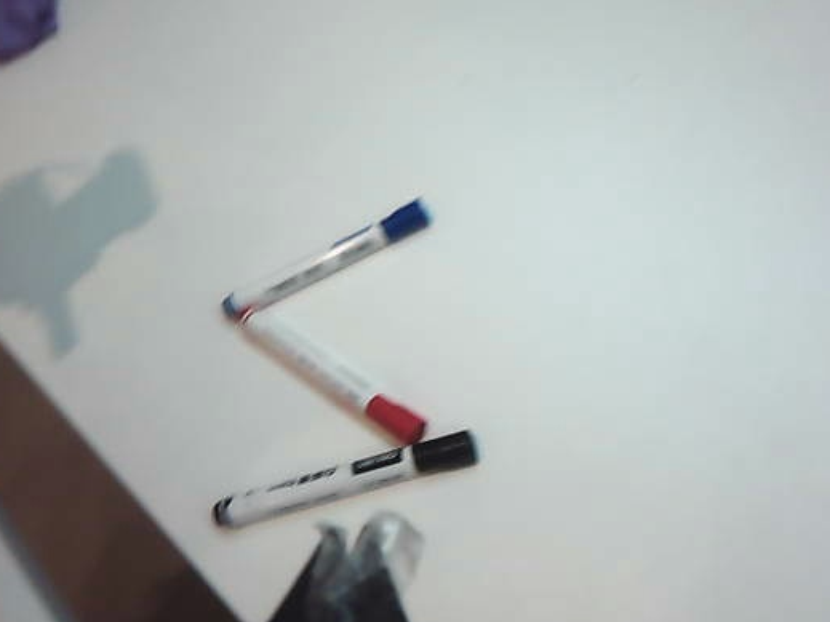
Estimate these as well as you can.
the blue-capped marker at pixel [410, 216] along-axis offset from the gripper tips (cm)	33.9
